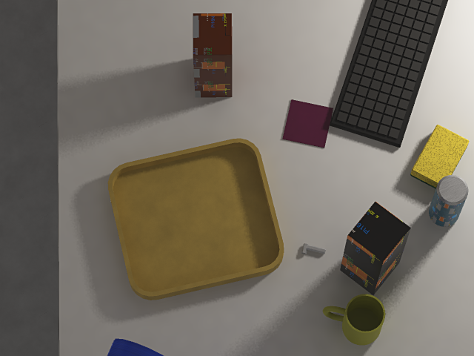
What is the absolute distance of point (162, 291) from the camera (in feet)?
10.04

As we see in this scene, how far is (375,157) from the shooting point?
3.17 metres

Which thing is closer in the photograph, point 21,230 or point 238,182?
point 238,182

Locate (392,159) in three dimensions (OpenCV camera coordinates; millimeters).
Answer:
(272, -32, 3164)

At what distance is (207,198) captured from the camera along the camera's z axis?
313.7cm

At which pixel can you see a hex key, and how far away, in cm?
(312, 248), 310.4 cm

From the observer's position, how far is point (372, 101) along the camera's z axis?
3.18 meters

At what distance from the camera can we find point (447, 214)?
305.3 cm

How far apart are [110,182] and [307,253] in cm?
36.2

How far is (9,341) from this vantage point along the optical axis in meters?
4.02

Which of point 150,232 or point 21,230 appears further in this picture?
point 21,230

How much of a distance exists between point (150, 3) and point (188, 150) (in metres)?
0.30

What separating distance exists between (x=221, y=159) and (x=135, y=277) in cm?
25.9

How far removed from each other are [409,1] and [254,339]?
676 mm

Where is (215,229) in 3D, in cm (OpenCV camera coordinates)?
(-3.8, 8.9, 312.0)

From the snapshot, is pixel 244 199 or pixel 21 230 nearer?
pixel 244 199

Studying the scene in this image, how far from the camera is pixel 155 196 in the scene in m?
3.14

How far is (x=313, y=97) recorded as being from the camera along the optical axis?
3.20 m

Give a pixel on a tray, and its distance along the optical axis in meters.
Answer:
[195, 219], 3.126 meters
